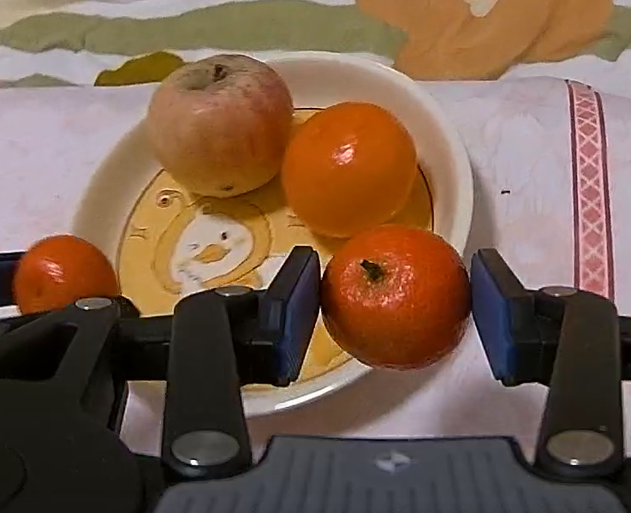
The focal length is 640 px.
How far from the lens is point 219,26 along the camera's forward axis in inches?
28.20

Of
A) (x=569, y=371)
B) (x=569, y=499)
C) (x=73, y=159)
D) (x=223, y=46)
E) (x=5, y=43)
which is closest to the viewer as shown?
(x=569, y=499)

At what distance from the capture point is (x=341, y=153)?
0.869ft

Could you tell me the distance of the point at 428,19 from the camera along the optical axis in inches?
24.85

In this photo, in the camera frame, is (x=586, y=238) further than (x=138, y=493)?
Yes

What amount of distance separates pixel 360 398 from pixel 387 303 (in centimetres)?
13.9

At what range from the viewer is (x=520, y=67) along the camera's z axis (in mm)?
579

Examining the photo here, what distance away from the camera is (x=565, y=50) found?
0.567 m

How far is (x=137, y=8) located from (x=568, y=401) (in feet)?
2.795

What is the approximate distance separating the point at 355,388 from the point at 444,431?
0.042 m

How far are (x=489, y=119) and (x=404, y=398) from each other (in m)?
0.153

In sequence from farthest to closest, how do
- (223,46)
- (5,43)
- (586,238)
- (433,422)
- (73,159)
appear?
(5,43) → (223,46) → (73,159) → (586,238) → (433,422)

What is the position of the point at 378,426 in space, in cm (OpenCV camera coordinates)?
(2.4, 7.0, 25.4)

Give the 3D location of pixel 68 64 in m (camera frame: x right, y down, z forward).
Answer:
(-0.339, -0.242, 0.790)

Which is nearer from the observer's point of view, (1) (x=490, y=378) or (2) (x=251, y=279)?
(1) (x=490, y=378)

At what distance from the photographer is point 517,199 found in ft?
0.950

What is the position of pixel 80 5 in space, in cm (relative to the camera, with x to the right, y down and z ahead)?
(-35.3, -34.6, 83.5)

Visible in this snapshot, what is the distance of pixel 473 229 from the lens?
0.288 meters

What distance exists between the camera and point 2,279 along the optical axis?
0.201m

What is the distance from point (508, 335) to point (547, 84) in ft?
0.906

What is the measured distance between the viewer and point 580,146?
0.954 ft

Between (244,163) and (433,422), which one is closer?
(433,422)

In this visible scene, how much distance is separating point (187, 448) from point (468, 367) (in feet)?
0.680
